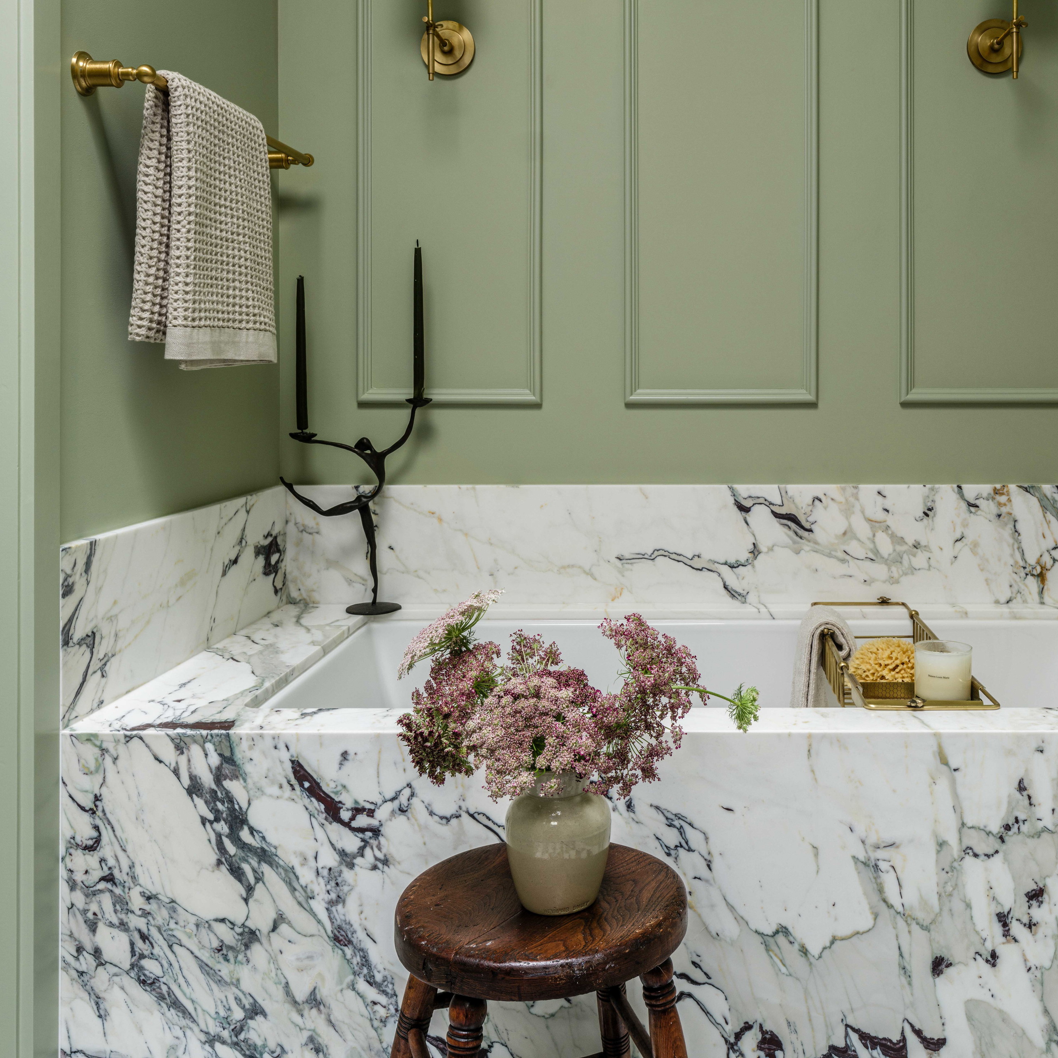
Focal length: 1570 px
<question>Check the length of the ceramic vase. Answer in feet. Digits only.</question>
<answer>0.5</answer>
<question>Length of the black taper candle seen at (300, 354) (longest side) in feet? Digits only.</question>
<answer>0.9</answer>
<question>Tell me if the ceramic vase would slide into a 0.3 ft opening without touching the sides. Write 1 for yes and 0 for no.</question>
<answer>0</answer>
